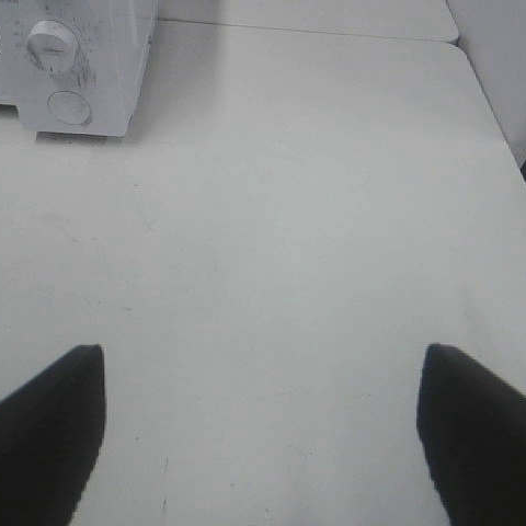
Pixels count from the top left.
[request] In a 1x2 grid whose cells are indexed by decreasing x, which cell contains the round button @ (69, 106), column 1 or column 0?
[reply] Column 1
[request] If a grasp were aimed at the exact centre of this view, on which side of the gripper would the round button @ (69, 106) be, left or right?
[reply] Left
